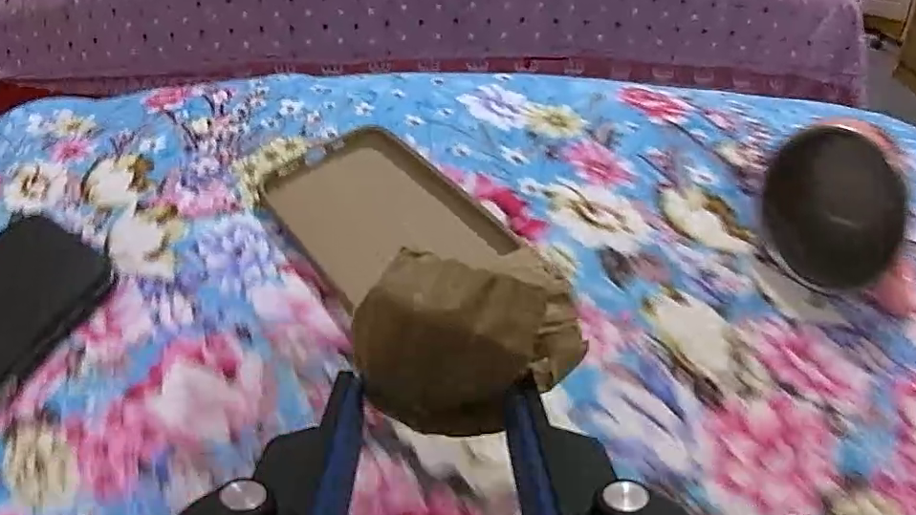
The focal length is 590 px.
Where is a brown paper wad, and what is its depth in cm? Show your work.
Pixel: (465, 345)
Edges: (352, 344), (583, 340)
Size in pixels = sqrt((583 - 352)^2 + (344 - 340)^2) = 231 px
Real size: about 5.0 cm
Depth = focal length * real size / size in pixels = 590 * 5.0 / 231 = 12.8 cm
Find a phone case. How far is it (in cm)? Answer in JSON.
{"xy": [390, 205], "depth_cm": 26.8}
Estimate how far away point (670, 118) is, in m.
0.31
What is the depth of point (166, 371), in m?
0.20
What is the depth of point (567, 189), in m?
0.28
